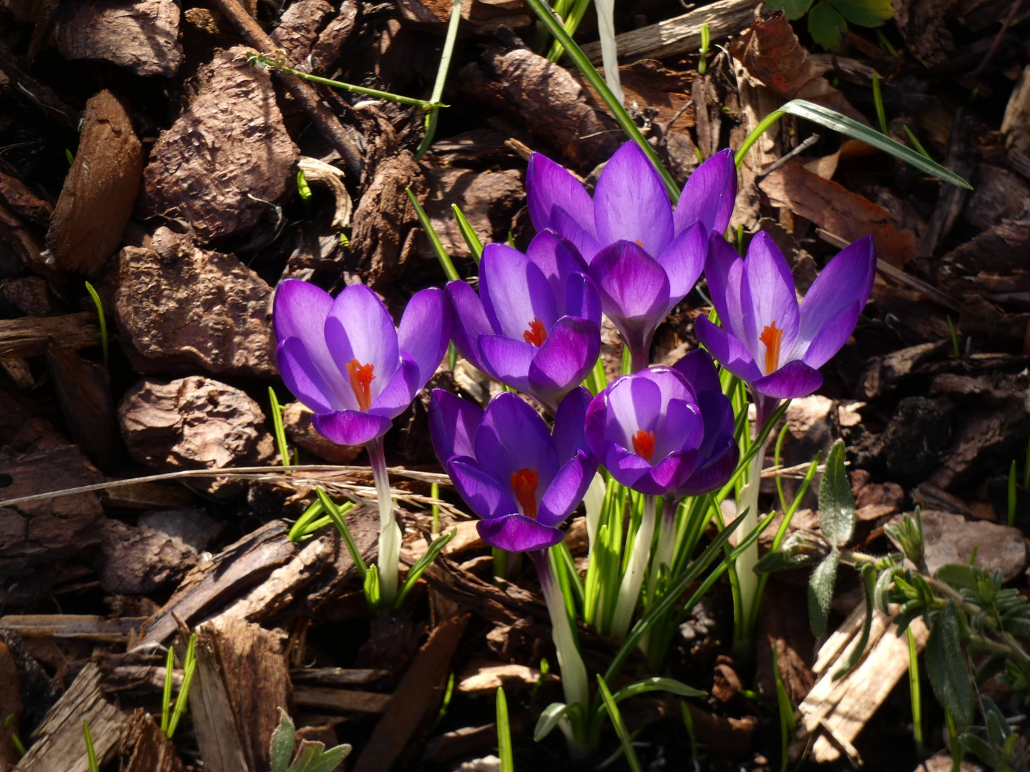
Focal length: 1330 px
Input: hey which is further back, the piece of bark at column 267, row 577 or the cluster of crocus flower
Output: The piece of bark
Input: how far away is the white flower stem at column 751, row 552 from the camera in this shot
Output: 350 mm
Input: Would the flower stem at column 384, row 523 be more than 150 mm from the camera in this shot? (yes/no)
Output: Yes
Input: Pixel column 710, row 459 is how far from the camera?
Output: 289 mm
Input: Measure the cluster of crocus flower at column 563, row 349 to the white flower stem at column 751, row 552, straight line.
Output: 93 mm
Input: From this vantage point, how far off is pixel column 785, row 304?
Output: 314 mm
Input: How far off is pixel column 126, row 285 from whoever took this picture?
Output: 386 mm
